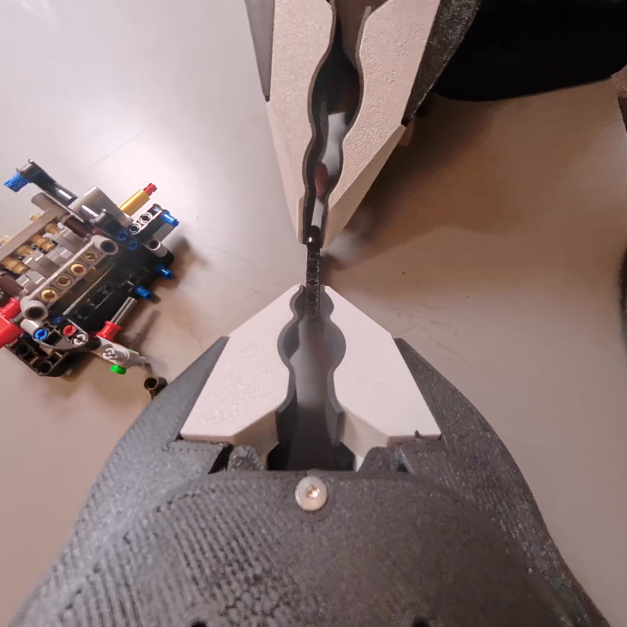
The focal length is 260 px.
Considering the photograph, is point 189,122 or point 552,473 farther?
point 189,122

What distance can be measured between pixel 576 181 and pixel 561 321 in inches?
4.21

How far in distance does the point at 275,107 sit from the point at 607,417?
227 millimetres

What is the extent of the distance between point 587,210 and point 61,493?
1.125ft

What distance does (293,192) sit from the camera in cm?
13.0

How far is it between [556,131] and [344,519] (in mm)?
285

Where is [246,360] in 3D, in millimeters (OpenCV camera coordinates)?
(-22, 15, 86)

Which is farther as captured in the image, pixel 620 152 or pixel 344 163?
pixel 620 152

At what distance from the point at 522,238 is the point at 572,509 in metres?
0.148

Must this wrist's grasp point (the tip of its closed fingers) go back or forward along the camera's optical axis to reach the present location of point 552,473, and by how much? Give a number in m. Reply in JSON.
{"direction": "back", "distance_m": 0.022}

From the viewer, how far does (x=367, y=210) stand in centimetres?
17.4

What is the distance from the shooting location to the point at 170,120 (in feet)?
0.633

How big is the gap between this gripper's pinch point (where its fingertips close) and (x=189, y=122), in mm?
160

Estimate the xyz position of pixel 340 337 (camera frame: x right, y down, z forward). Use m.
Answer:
(0.010, 0.009, 0.097)

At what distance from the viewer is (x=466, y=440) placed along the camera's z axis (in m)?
0.063

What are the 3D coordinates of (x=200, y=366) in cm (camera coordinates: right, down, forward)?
(-3.6, 1.7, 8.3)

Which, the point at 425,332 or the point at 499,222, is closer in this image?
the point at 425,332

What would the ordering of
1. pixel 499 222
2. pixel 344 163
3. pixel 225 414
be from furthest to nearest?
pixel 499 222, pixel 344 163, pixel 225 414

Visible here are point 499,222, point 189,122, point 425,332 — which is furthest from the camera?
point 189,122

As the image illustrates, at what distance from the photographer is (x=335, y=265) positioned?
0.162m

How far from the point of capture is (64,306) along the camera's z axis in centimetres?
12.7

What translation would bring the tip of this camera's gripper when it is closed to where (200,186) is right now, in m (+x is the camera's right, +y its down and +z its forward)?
(-0.076, -0.071, 0.024)

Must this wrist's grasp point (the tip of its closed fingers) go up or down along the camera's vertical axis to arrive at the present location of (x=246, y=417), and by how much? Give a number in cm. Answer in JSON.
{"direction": "down", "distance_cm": 4.1}

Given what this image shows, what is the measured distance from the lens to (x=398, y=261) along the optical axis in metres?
0.163

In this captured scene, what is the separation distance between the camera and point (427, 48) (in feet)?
0.332

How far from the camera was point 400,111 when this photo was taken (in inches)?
4.31

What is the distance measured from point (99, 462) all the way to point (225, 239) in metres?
0.135
